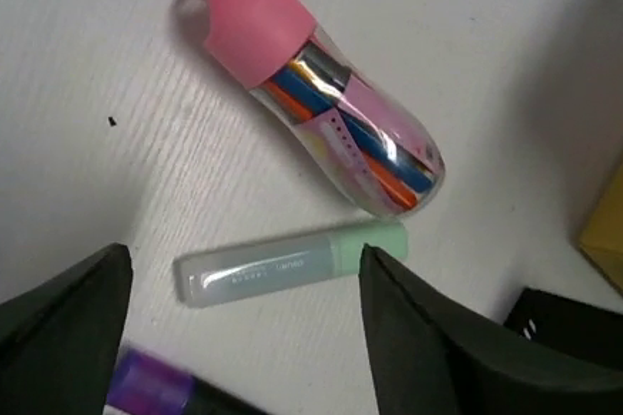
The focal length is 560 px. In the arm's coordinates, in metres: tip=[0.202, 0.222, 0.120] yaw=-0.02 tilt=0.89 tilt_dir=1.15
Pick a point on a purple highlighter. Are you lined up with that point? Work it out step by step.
Purple highlighter: pixel (203, 410)
Going straight down, the gripper lands at: (144, 212)
Offset right in the image ≈ 0.022 m
Offset up in the image ≈ -0.090 m
Image right, in the arm's axes = (cos(yaw), sin(yaw)) = (cos(-0.02), sin(-0.02)) = (1.000, -0.020)
Image up, in the arm's axes = (-sin(yaw), cos(yaw)) = (0.020, 1.000)
Move = offset right * image right + offset up * image up = 0.022 * (1.000, -0.020) + (-0.090) * (0.020, 1.000) = (0.020, -0.090) m
Goal = tip + move = (0.202, 0.222) + (0.020, -0.090) = (0.222, 0.132) m
Length of the move = sqrt(0.020^2 + (-0.090)^2) = 0.092 m
Lined up (within 0.02 m)? 0.092 >= 0.02, so no
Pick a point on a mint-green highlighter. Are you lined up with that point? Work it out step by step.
Mint-green highlighter: pixel (288, 263)
Going straight down, the gripper lands at: (144, 212)
Offset right in the image ≈ 0.065 m
Offset up in the image ≈ -0.025 m
Image right, in the arm's axes = (cos(yaw), sin(yaw)) = (cos(-0.02), sin(-0.02)) = (1.000, -0.020)
Image up, in the arm's axes = (-sin(yaw), cos(yaw)) = (0.020, 1.000)
Move = offset right * image right + offset up * image up = 0.065 * (1.000, -0.020) + (-0.025) * (0.020, 1.000) = (0.065, -0.026) m
Goal = tip + move = (0.202, 0.222) + (0.065, -0.026) = (0.267, 0.196) m
Length of the move = sqrt(0.065^2 + (-0.026)^2) = 0.070 m
Lined up (within 0.02 m)? 0.070 >= 0.02, so no
